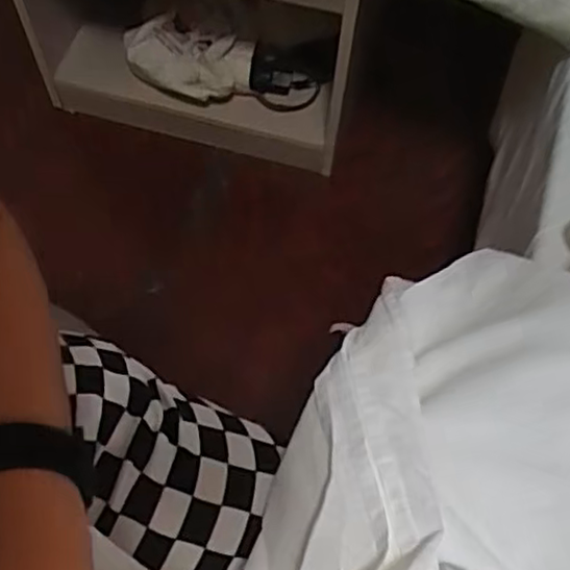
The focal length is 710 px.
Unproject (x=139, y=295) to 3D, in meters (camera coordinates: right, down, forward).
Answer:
(-0.231, 0.016, 1.102)

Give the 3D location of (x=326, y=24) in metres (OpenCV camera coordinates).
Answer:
(0.063, -0.402, 1.093)

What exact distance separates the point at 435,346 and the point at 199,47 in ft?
2.521

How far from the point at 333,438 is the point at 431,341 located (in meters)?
0.143

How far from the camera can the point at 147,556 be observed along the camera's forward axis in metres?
0.424

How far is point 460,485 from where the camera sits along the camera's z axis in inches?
17.05

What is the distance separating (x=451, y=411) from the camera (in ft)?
1.504

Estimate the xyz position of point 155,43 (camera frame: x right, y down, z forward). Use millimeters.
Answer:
(-202, -377, 1087)

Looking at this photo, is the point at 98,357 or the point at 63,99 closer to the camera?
the point at 98,357

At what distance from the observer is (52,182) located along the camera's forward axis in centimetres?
130.3

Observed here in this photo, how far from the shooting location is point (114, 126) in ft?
3.998

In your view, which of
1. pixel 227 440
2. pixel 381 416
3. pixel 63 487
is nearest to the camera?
pixel 63 487

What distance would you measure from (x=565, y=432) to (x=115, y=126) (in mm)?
981

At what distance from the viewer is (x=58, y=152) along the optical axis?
1276 mm

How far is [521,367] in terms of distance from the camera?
0.465 meters

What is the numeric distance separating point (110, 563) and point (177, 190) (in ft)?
2.969

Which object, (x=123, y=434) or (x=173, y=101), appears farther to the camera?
(x=173, y=101)

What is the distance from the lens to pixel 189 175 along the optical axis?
1226 millimetres

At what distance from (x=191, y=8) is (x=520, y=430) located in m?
0.847

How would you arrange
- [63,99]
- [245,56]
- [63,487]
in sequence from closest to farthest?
[63,487]
[245,56]
[63,99]

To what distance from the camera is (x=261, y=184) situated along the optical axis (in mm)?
1192

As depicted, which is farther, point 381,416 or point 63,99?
point 63,99

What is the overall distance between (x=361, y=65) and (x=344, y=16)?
0.140 metres
